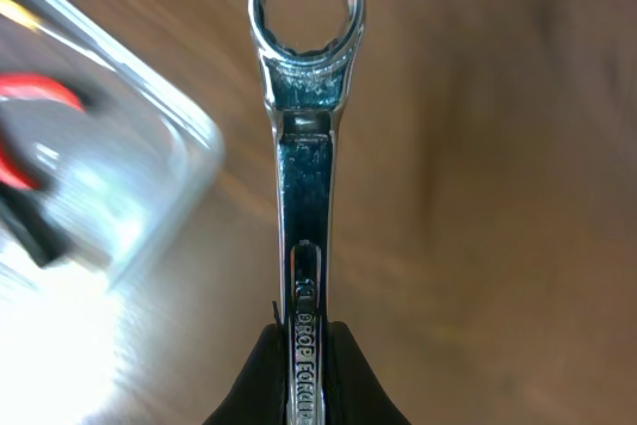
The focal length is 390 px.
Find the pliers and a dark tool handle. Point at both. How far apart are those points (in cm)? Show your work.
Pliers: at (2, 180), depth: about 26.4 cm
Dark tool handle: at (43, 240), depth: about 27.4 cm
Difference in the image plane: about 4.7 cm
Depth difference = 27.4 - 26.4 = 1.0 cm
Total distance = sqrt(difference in the image plane^2 + depth difference^2) = sqrt(4.7^2 + 1.0^2) = 4.8 cm
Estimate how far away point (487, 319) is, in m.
0.34
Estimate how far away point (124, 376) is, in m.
0.30
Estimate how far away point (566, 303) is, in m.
0.34
